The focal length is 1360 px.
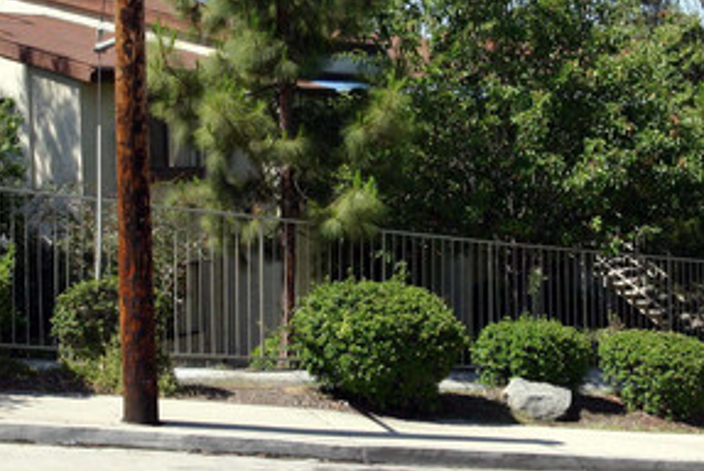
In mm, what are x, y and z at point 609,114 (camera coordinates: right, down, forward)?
(3493, -1646, 18251)

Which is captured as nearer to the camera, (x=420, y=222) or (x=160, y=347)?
(x=160, y=347)

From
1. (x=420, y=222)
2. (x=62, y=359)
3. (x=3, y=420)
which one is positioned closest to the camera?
(x=3, y=420)

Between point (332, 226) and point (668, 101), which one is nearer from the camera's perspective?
point (332, 226)

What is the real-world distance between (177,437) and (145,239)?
1907mm

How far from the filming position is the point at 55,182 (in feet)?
61.8

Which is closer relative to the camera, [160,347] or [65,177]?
[160,347]

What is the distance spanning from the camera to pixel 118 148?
12957mm

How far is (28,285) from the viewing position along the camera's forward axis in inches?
629

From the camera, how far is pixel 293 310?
1641 centimetres

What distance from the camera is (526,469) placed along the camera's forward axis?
13.1 meters

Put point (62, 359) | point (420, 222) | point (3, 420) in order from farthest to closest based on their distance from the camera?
point (420, 222) → point (62, 359) → point (3, 420)

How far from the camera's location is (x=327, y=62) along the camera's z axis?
17.1 meters

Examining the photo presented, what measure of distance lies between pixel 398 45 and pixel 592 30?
8.79ft

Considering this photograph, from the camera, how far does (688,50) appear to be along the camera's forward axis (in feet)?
84.4

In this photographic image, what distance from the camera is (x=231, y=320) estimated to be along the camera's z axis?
18931 millimetres

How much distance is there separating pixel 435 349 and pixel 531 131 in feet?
14.1

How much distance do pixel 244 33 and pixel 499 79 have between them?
12.6ft

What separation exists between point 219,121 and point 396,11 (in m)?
3.54

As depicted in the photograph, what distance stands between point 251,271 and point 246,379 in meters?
1.83

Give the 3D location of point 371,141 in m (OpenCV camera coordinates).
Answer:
(0.23, -1.12, 16.08)

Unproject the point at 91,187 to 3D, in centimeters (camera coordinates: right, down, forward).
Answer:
(-357, -67, 1889)

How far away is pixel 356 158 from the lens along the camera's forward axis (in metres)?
16.2
